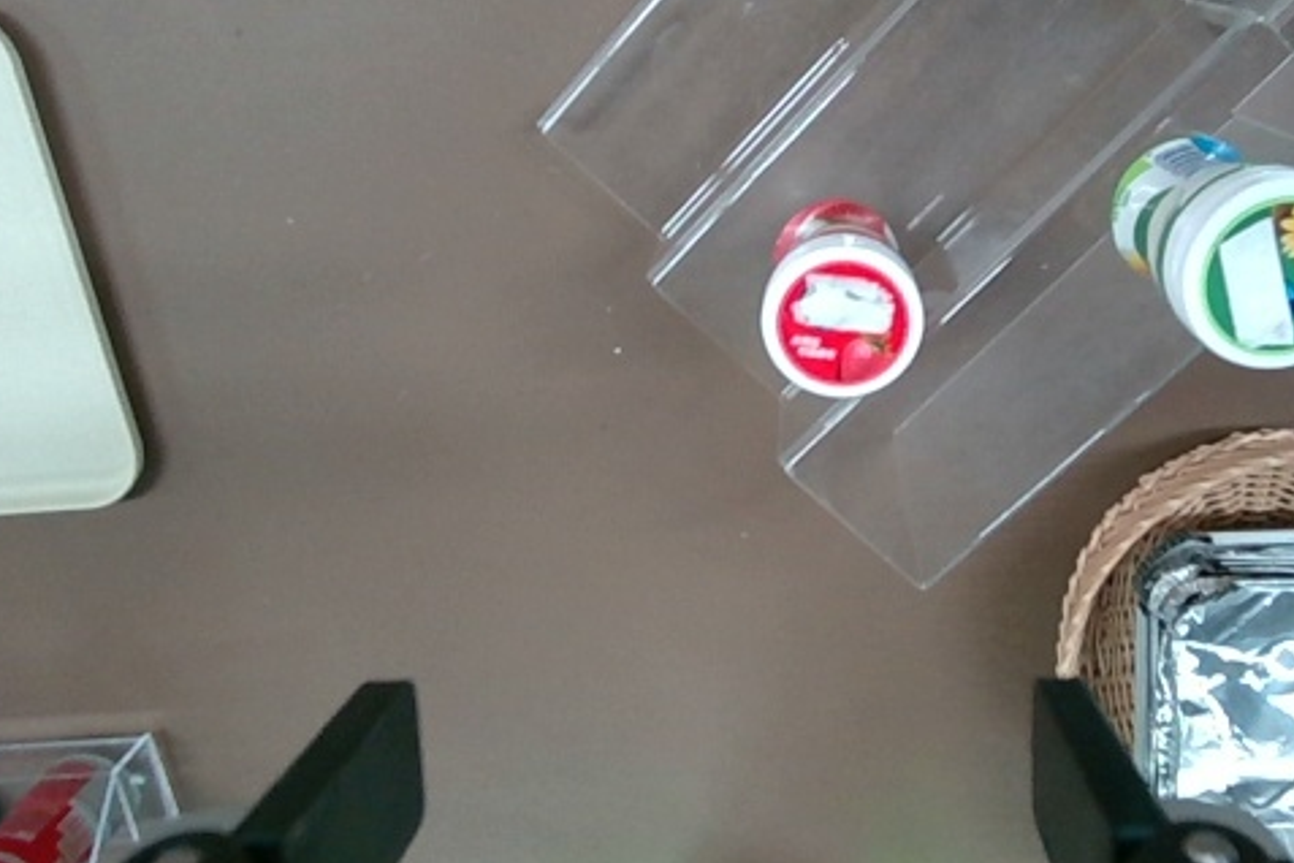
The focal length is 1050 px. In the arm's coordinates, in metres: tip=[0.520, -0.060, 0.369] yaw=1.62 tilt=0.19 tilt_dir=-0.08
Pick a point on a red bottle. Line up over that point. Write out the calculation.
Red bottle: at (842, 299)
Going straight down, the gripper lands at: (782, 298)
Gap right in the image: about 0.020 m
Gap up in the image: about -0.001 m
Image right, in the arm's axes = (cos(yaw), sin(yaw)) = (cos(1.62), sin(1.62)) = (-0.049, 0.999)
Image up, in the arm's axes = (-sin(yaw), cos(yaw)) = (-0.999, -0.049)
Move = gap right * image right + gap up * image up = 0.020 * (-0.049, 0.999) + (-0.001) * (-0.999, -0.049) = (0.000, 0.020) m
Goal = tip + move = (0.520, -0.060) + (0.000, 0.020) = (0.520, -0.040) m
Length of the move = sqrt(0.000^2 + 0.020^2) = 0.02000 m
Lined up before moving (within 0.02 m)? 0.02000 >= 0.02, so no
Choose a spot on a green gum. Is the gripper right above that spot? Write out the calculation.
Green gum: at (1254, 251)
Going straight down, the gripper lands at: (782, 298)
Gap right in the image: about 0.130 m
Gap up in the image: about 0.029 m
Image right, in the arm's axes = (cos(yaw), sin(yaw)) = (cos(1.62), sin(1.62)) = (-0.049, 0.999)
Image up, in the arm's axes = (-sin(yaw), cos(yaw)) = (-0.999, -0.049)
Move = gap right * image right + gap up * image up = 0.130 * (-0.049, 0.999) + 0.029 * (-0.999, -0.049) = (-0.035, 0.128) m
Goal = tip + move = (0.520, -0.060) + (-0.035, 0.128) = (0.485, 0.068) m
Length of the move = sqrt((-0.035)^2 + 0.128^2) = 0.133 m
Lined up (within 0.02 m)? 0.133 >= 0.02, so no
